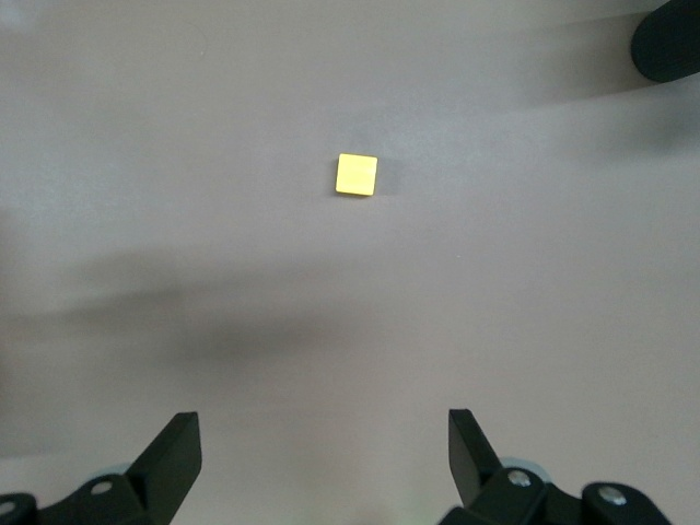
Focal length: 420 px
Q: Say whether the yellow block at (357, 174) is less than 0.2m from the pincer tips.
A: No
